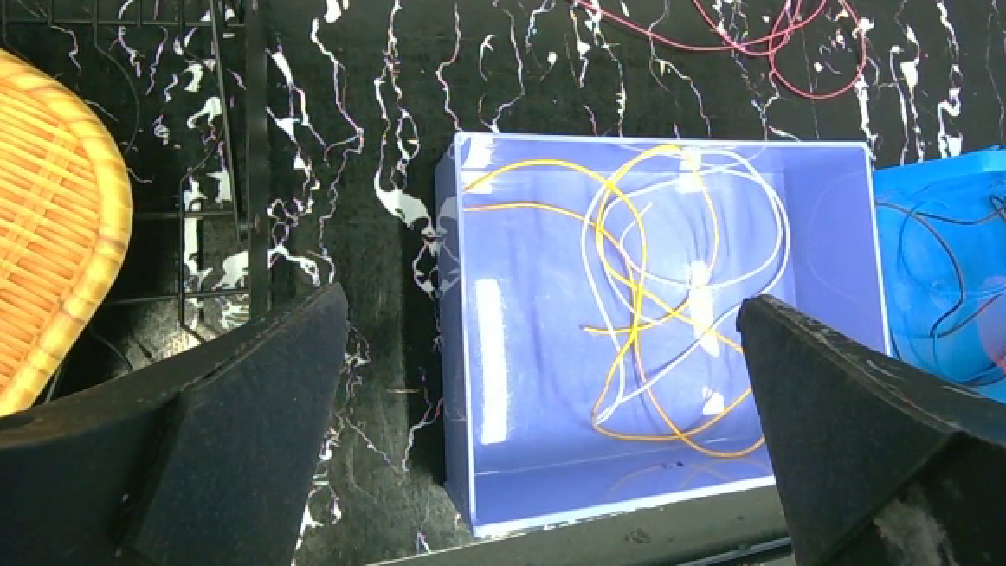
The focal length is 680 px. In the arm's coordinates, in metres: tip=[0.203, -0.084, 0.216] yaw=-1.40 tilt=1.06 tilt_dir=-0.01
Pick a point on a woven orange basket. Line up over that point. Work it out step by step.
Woven orange basket: pixel (63, 175)
Where the gripper would land: (422, 322)
Gap right in the image ≈ -0.143 m
Gap up in the image ≈ 0.051 m
Image right, in the arm's axes = (cos(yaw), sin(yaw)) = (cos(-1.40), sin(-1.40)) = (0.170, -0.985)
Image up, in the arm's axes = (-sin(yaw), cos(yaw)) = (0.985, 0.170)
Move = gap right × image right + gap up × image up = -0.143 × (0.170, -0.985) + 0.051 × (0.985, 0.170) = (0.026, 0.150) m
Target = tip + move = (0.203, -0.084) + (0.026, 0.150) = (0.229, 0.066) m
Distance to move = √(0.026² + 0.150²) = 0.152 m
Lined up before the move (within 0.02 m)? 0.152 ≥ 0.02, so no
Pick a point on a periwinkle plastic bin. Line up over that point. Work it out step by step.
Periwinkle plastic bin: pixel (528, 464)
Where the gripper would land: (422, 322)
Gap right in the image ≈ 0.059 m
Gap up in the image ≈ -0.072 m
Image right, in the arm's axes = (cos(yaw), sin(yaw)) = (cos(-1.40), sin(-1.40)) = (0.170, -0.985)
Image up, in the arm's axes = (-sin(yaw), cos(yaw)) = (0.985, 0.170)
Move = gap right × image right + gap up × image up = 0.059 × (0.170, -0.985) + (-0.072) × (0.985, 0.170) = (-0.061, -0.070) m
Target = tip + move = (0.203, -0.084) + (-0.061, -0.070) = (0.142, -0.154) m
Distance to move = √((-0.061)² + (-0.070)²) = 0.093 m
Lined up before the move (within 0.02 m)? 0.093 ≥ 0.02, so no
